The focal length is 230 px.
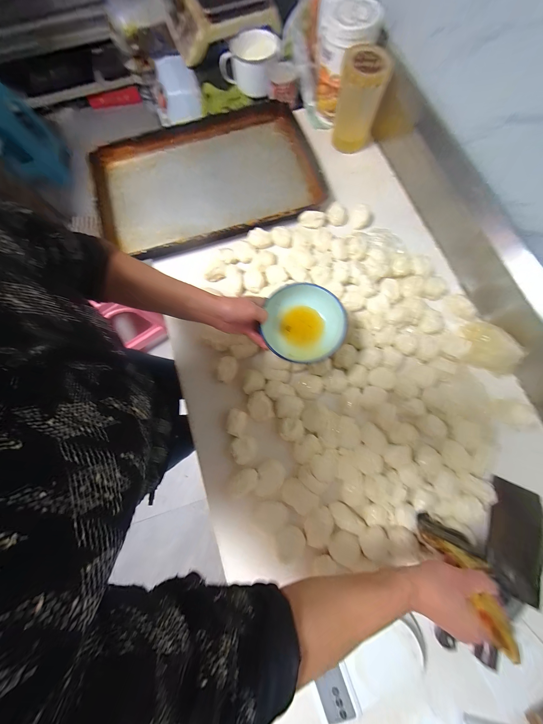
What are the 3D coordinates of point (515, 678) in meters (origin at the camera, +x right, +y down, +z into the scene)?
(0.412, 0.535, 0.389)

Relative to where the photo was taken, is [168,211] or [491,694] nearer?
[491,694]

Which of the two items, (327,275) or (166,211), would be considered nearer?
(327,275)

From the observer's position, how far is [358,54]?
553mm

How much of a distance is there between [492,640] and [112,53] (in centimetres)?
277.9

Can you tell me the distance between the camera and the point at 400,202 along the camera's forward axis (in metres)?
0.67

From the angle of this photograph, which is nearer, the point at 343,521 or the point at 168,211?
the point at 343,521

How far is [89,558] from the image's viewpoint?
13.8cm

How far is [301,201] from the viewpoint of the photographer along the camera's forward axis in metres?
0.68

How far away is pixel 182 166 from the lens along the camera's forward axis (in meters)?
0.71

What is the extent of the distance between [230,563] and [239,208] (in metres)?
0.89

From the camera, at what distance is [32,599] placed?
0.11 m

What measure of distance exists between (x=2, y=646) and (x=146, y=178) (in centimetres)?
94.0

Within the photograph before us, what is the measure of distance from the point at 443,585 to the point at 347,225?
0.74 metres

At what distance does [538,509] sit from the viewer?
440 mm

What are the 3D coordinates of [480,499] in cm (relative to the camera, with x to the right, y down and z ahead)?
(40.9, 26.9, 44.9)

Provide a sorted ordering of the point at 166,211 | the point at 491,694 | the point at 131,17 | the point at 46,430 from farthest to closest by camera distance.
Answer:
the point at 131,17 → the point at 166,211 → the point at 491,694 → the point at 46,430

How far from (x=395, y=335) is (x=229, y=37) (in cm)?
100.9

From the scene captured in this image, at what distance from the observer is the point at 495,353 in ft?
1.54

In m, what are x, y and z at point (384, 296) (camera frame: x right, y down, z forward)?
(0.279, -0.162, 0.567)

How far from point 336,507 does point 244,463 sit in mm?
201

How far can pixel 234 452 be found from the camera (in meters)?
0.49

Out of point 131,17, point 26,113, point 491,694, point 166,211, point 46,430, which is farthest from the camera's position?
point 26,113
